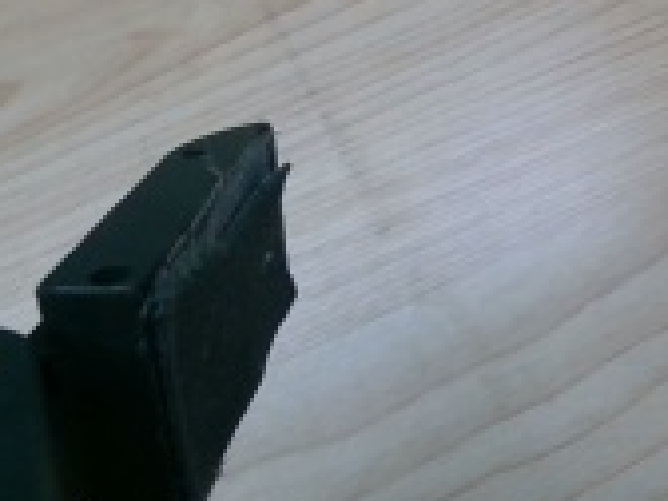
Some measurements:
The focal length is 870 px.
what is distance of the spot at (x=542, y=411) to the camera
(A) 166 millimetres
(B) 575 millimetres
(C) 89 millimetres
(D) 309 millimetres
A

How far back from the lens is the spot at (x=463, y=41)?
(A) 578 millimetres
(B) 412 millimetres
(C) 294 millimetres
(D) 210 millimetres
D

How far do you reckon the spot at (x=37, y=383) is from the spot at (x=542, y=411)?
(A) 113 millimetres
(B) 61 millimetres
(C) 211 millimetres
A

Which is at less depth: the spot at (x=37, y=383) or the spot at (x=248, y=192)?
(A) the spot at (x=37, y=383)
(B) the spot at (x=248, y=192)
A

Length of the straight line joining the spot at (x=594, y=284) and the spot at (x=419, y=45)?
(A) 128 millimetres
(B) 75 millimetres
B

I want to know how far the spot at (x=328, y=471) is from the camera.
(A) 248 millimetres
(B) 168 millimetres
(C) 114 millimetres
B

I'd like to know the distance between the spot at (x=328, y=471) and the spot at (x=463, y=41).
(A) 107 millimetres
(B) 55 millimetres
A

